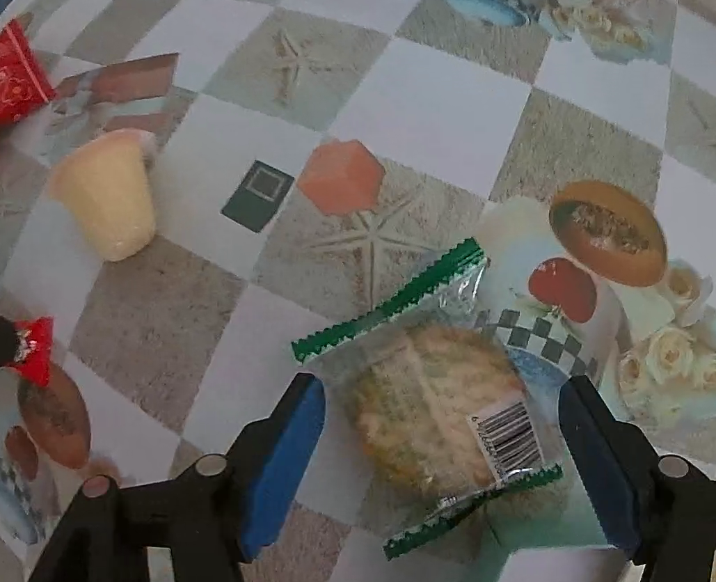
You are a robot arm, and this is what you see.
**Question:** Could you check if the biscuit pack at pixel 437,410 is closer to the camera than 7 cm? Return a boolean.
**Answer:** False

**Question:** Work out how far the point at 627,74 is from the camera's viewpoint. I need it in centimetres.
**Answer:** 15.4 cm, roughly.

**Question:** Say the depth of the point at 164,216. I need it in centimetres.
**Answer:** About 15.5 cm.

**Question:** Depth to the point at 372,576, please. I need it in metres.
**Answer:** About 0.121 m.

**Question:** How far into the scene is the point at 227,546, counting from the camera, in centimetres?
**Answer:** Close to 5.9 cm.

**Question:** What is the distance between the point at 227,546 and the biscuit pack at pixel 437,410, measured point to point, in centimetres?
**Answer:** Straight line: 6.3 cm.

